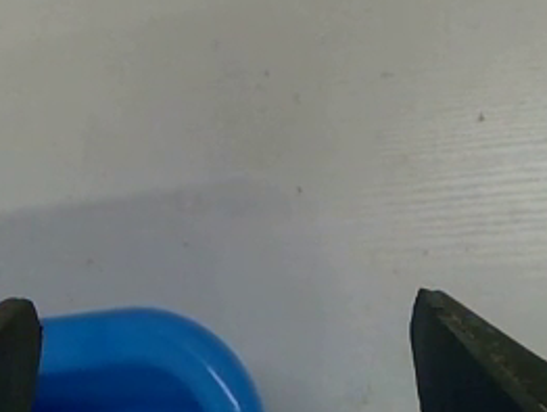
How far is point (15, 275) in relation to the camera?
41.0 centimetres

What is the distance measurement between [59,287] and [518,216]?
21.8cm

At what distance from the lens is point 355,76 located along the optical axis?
1.246ft

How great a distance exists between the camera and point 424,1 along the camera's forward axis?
0.376 m

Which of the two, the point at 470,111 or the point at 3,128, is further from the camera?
the point at 3,128

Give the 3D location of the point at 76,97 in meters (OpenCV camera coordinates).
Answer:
(-0.100, -0.055, 0.416)

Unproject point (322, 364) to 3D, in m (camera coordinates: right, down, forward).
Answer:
(0.021, 0.070, 0.365)

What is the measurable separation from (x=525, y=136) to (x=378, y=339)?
4.23 inches

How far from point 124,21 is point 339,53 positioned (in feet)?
0.369

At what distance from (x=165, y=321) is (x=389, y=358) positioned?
133 mm

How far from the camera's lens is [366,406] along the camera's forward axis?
14.06 inches

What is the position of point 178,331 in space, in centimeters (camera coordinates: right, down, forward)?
(-3.0, 3.9, 25.6)

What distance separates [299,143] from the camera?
382mm

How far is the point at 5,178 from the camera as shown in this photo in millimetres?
419

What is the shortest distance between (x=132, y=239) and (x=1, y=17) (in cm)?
14.4

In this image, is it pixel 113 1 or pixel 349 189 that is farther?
pixel 113 1

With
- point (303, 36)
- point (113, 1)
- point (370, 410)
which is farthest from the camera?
point (113, 1)

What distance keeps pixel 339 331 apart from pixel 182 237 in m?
0.086

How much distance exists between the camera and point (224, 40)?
0.399 meters

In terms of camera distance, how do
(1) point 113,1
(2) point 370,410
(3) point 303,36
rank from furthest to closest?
(1) point 113,1, (3) point 303,36, (2) point 370,410

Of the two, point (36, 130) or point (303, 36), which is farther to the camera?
point (36, 130)

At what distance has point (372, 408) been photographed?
35.6 cm

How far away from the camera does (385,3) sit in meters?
0.381
